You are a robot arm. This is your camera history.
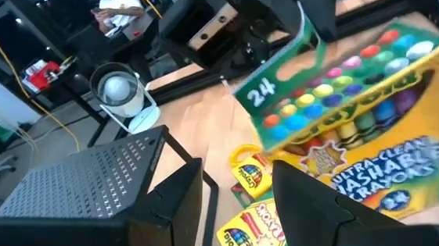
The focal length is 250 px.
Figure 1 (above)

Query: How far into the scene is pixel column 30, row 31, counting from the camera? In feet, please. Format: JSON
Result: {"value_ft": 9.2}
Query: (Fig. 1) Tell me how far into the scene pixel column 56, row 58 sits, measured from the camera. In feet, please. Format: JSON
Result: {"value_ft": 9.4}
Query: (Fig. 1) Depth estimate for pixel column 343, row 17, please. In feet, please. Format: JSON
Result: {"value_ft": 1.8}
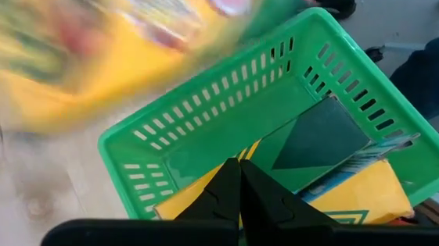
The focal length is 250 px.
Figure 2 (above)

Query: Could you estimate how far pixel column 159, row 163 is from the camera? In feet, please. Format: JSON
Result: {"value_ft": 0.6}
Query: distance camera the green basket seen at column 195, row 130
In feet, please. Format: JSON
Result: {"value_ft": 0.6}
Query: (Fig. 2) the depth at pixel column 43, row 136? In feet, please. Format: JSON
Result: {"value_ft": 0.7}
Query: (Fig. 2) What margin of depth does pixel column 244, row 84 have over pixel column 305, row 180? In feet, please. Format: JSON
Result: {"value_ft": 0.2}
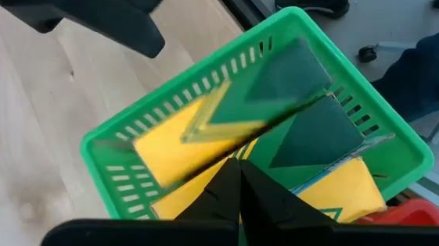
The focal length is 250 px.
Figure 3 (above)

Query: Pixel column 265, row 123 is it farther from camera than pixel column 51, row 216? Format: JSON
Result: {"value": false}
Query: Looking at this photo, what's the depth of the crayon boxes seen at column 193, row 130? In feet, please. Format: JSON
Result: {"value_ft": 0.4}
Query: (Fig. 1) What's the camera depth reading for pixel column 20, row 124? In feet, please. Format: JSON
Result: {"value_ft": 11.8}
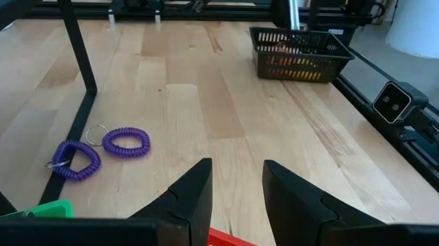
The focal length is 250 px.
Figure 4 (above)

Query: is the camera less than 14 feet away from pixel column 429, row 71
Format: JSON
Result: {"value": true}
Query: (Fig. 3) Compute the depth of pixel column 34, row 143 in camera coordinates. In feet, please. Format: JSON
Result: {"value_ft": 0.7}
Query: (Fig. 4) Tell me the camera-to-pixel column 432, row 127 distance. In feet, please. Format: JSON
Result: {"value_ft": 1.0}
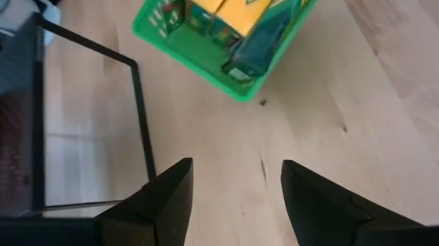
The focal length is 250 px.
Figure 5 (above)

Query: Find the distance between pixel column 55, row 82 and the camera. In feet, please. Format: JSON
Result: {"value_ft": 1.8}
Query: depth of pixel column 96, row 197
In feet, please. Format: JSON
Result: {"value_ft": 1.3}
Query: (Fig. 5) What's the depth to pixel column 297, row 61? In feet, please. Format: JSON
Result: {"value_ft": 0.9}
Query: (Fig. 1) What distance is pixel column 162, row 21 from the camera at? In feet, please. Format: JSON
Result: {"value_ft": 0.6}
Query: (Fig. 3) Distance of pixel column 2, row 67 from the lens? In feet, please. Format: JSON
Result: {"value_ft": 0.7}
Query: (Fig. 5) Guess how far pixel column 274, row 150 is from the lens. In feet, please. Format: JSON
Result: {"value_ft": 0.9}
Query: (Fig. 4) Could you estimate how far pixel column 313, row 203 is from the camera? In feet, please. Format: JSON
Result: {"value_ft": 0.2}
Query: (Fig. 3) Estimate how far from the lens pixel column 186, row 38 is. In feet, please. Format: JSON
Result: {"value_ft": 0.7}
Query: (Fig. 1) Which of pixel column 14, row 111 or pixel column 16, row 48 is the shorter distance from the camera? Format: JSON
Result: {"value": "pixel column 16, row 48"}
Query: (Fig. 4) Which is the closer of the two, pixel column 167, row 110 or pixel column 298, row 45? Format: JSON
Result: {"value": "pixel column 167, row 110"}
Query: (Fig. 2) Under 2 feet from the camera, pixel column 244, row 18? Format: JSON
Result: {"value": true}
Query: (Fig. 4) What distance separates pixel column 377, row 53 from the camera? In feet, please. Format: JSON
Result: {"value_ft": 8.5}
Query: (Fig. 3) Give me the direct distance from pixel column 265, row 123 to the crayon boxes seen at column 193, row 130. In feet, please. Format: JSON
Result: {"value_ft": 0.1}
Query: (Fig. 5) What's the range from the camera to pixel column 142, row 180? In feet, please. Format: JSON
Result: {"value_ft": 1.1}
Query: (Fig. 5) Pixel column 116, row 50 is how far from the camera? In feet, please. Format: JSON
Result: {"value_ft": 1.4}
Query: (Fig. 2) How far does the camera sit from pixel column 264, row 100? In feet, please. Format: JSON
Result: {"value_ft": 0.6}
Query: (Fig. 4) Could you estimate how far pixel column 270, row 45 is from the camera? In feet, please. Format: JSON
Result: {"value_ft": 1.6}
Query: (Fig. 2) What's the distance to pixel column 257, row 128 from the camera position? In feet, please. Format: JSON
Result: {"value_ft": 0.6}
